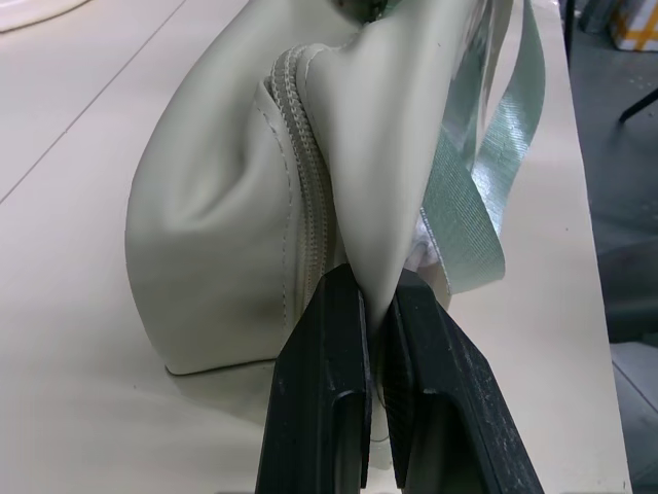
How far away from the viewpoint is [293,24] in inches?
5.06

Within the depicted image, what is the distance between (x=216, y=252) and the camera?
9.9cm

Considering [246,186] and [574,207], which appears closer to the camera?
[246,186]

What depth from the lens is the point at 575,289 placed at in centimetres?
22.2

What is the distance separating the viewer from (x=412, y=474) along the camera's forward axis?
68mm

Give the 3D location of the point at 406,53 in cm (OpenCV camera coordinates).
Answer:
(1.7, -4.4, 9.0)

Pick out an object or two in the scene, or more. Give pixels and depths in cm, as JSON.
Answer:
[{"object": "zip", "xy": [302, 175], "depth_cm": 9.1}]

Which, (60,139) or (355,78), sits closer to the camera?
(355,78)

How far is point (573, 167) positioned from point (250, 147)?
260mm

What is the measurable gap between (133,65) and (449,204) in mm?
362

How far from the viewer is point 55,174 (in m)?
0.284

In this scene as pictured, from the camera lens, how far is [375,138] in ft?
0.265

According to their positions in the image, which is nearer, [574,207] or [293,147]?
[293,147]

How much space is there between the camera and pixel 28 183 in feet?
0.919

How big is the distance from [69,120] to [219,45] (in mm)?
269

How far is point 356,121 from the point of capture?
0.272 feet

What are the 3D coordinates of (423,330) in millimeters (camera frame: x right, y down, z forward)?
(15, 13, 67)

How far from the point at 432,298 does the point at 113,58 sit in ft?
1.349
